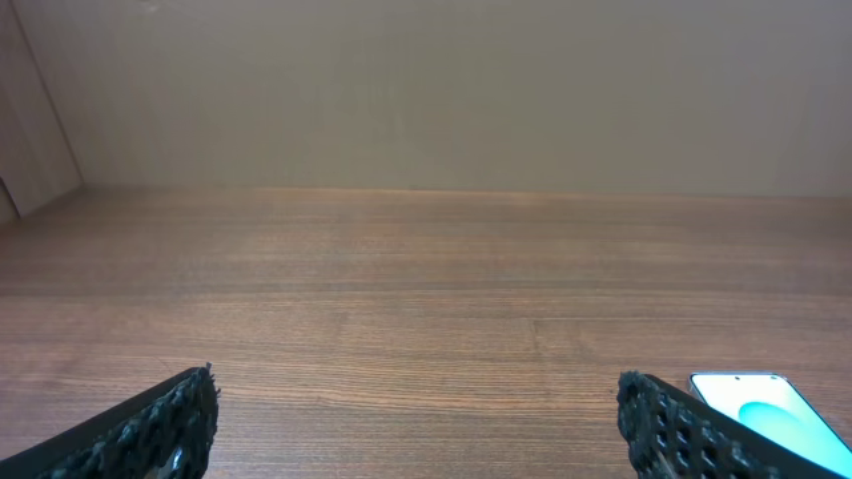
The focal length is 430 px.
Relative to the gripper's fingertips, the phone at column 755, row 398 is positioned 23 centimeters right, 16 centimeters down and 15 centimeters forward.
